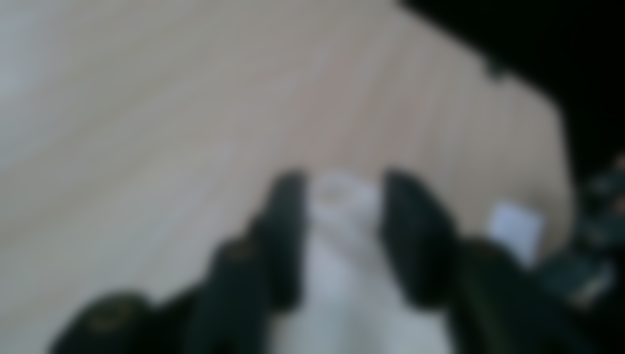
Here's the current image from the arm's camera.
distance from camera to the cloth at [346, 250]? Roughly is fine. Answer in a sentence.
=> The estimated depth of the cloth at [346, 250] from the camera is 16 centimetres.
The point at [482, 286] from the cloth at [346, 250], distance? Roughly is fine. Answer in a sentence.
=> Measured point to point, the point at [482, 286] and the cloth at [346, 250] are 11 centimetres apart.
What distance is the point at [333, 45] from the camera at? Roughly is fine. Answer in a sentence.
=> Relative to the camera, the point at [333, 45] sits at a depth of 27 centimetres.
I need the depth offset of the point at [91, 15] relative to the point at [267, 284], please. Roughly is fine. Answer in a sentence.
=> The front-to-back separation from the point at [267, 284] back to the point at [91, 15] is 13 centimetres.
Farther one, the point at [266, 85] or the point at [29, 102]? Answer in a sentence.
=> Seen from the camera, of the point at [266, 85] and the point at [29, 102] the further one is the point at [266, 85].
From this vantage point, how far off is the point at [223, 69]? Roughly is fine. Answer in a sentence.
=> The estimated depth of the point at [223, 69] from the camera is 20 centimetres.
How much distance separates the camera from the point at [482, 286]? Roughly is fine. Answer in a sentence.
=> Relative to the camera, the point at [482, 286] sits at a depth of 6 centimetres.
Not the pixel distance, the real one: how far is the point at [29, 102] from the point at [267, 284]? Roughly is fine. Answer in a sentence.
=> A straight line from the point at [29, 102] to the point at [267, 284] would be 16 centimetres long.
